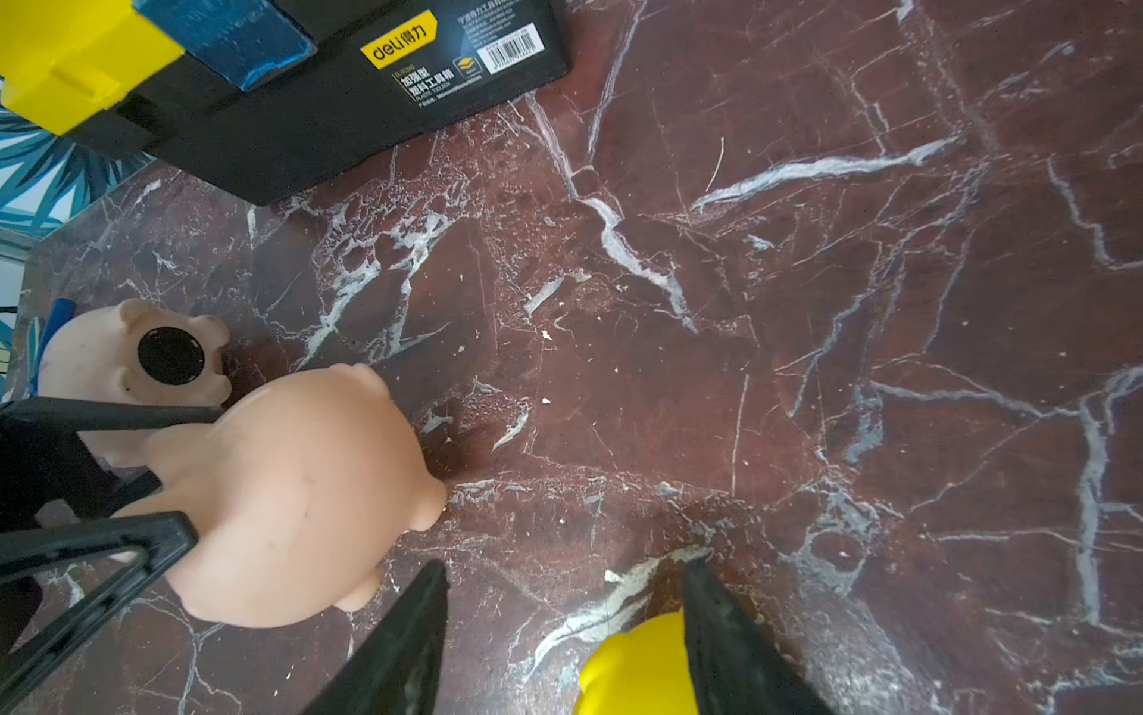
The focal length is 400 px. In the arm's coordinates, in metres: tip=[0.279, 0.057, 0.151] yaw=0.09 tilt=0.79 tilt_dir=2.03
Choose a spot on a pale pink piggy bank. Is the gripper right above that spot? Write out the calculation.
Pale pink piggy bank: at (130, 360)
Where the gripper would land: (650, 517)
Offset right in the picture ≈ -0.363 m
Offset up in the picture ≈ 0.092 m
Picture right, in the arm's axes = (cos(yaw), sin(yaw)) = (cos(0.09), sin(0.09)) = (0.996, 0.090)
Picture up, in the arm's axes = (-sin(yaw), cos(yaw)) = (-0.090, 0.996)
Move = offset right · picture right + offset up · picture up = -0.363 · (0.996, 0.090) + 0.092 · (-0.090, 0.996) = (-0.370, 0.059) m
Goal = tip + move = (0.279, 0.057) + (-0.370, 0.059) = (-0.091, 0.116) m
Distance to move = √((-0.370)² + 0.059²) = 0.375 m
Lined up (within 0.02 m)? 0.375 ≥ 0.02, so no
